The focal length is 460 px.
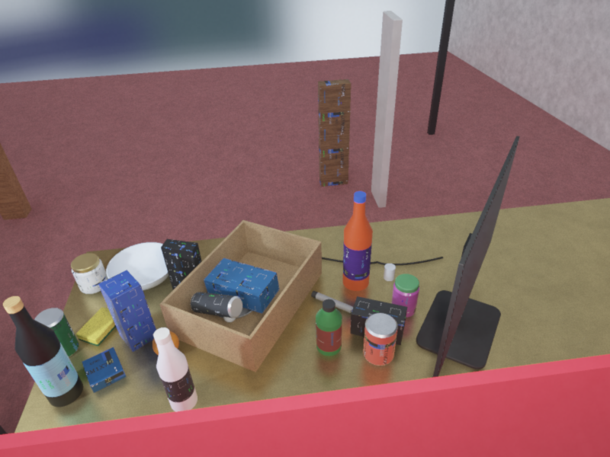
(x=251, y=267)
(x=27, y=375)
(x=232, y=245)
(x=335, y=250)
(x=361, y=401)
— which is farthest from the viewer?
(x=27, y=375)

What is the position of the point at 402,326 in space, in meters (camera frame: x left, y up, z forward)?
(-0.235, -0.235, 1.093)

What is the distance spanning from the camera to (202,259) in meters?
1.42

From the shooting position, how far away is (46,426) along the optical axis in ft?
3.26

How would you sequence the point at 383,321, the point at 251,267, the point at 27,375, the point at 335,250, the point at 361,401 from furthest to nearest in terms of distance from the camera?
1. the point at 27,375
2. the point at 335,250
3. the point at 251,267
4. the point at 383,321
5. the point at 361,401

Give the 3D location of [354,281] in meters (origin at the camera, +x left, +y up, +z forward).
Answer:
(-0.139, -0.148, 1.270)

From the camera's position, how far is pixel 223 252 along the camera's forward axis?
4.282 feet

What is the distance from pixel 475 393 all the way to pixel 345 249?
633 millimetres

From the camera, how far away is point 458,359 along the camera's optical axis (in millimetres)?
1086

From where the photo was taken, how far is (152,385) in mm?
1068

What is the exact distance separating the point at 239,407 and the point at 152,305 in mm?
747

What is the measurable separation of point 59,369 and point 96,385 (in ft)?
0.34

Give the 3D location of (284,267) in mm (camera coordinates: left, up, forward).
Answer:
(63, -119, 1376)

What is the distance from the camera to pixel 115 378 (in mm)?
1071

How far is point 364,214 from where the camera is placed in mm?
1165

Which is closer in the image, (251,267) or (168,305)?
(168,305)

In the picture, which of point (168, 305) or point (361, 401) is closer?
point (361, 401)

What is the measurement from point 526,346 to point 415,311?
0.907 ft

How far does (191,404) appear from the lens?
1010 mm

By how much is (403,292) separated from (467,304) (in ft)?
0.68

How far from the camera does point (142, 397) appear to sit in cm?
104.3

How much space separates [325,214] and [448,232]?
4.557 feet

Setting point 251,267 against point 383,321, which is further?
point 251,267
